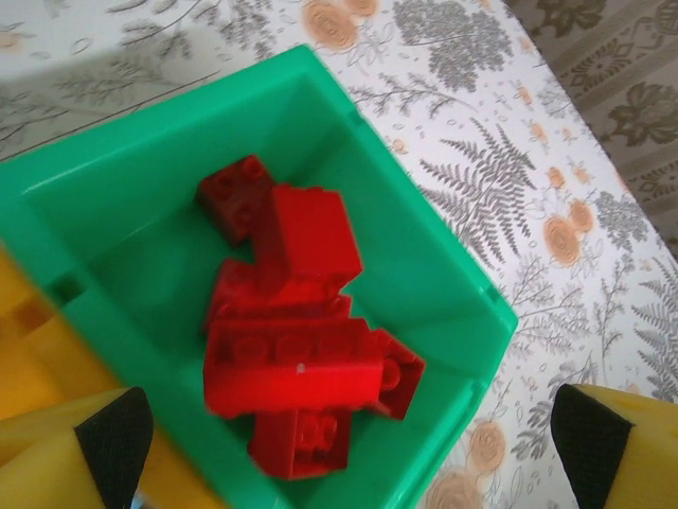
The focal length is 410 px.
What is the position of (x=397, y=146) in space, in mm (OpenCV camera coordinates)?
(37, -72, 273)

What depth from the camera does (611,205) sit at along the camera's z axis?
37.5cm

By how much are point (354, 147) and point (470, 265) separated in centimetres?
6.6

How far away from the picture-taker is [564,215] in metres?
0.34

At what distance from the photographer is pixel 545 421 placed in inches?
10.53

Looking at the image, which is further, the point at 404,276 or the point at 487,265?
the point at 487,265

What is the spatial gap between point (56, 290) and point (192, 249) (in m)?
0.09

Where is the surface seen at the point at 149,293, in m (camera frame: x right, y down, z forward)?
(-0.084, 0.017, 0.179)

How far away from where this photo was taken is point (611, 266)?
1.145 feet

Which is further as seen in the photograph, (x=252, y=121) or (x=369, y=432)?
(x=369, y=432)

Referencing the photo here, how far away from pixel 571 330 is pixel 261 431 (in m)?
0.25

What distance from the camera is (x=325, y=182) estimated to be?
0.18 metres

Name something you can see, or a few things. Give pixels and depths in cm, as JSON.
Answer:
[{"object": "green container", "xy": [137, 202], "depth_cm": 15.4}]

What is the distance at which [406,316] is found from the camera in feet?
0.66

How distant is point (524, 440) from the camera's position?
255 mm

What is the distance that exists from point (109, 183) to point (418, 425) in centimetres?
15.5

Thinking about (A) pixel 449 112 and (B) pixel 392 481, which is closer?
(B) pixel 392 481

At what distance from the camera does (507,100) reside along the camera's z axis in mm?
346
